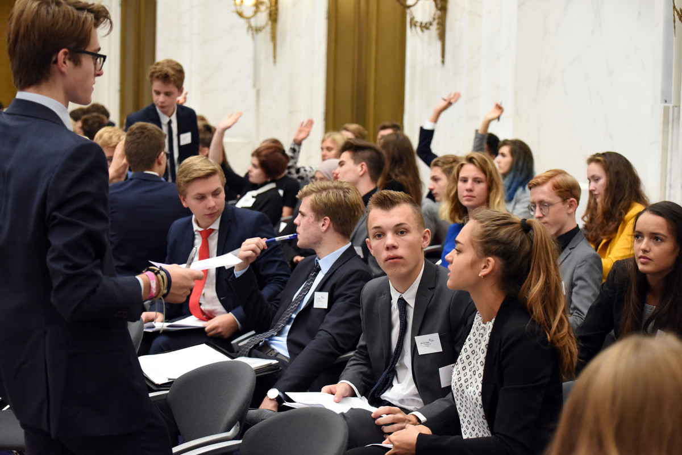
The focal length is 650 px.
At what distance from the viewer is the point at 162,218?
12.9 feet

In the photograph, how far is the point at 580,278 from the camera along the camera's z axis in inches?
122

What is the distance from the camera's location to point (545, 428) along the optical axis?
6.44ft

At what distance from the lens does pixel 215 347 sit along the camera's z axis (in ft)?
10.3

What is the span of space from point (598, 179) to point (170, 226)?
256 cm

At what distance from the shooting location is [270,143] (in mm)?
5656

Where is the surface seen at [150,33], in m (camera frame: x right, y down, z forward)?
(-2.89, -2.95, 9.88)

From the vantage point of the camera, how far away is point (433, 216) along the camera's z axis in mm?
4832

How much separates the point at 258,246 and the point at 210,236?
0.69 metres

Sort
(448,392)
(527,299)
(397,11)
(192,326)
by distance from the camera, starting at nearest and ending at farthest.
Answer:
(527,299), (448,392), (192,326), (397,11)

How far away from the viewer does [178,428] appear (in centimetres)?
244

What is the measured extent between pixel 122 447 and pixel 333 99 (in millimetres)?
7585

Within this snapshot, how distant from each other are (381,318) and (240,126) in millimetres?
7497

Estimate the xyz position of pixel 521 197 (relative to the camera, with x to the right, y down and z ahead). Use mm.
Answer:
(1366, -224, 4926)

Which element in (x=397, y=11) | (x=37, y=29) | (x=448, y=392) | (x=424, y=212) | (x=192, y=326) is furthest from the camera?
(x=397, y=11)

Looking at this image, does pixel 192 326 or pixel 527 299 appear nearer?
pixel 527 299

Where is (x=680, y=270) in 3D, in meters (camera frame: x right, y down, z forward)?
(1.29, 0.16, 2.48)

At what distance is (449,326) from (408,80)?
6030 mm

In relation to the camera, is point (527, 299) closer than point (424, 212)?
Yes

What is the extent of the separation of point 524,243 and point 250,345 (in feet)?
5.25

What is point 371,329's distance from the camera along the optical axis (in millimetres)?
2656

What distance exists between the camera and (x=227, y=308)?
3.57 meters
